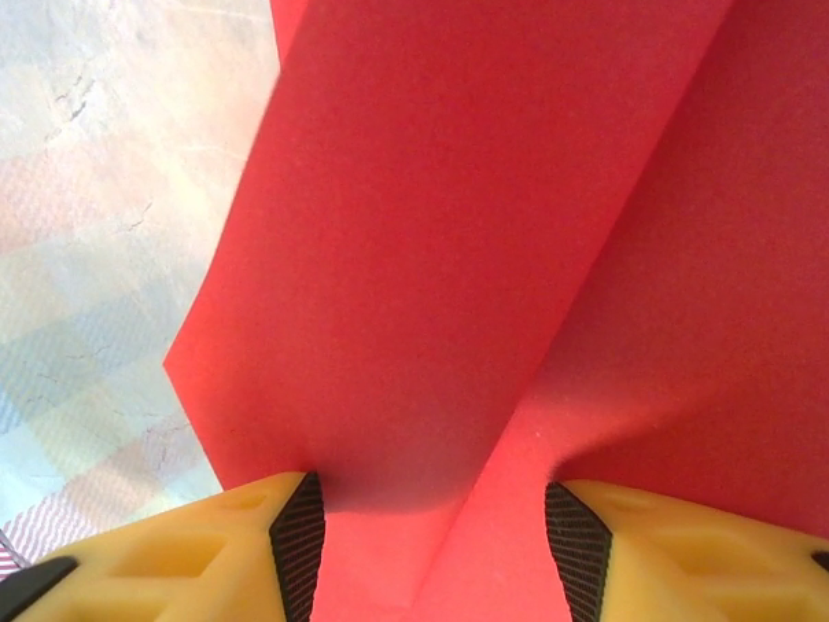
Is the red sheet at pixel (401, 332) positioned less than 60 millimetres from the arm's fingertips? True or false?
True.
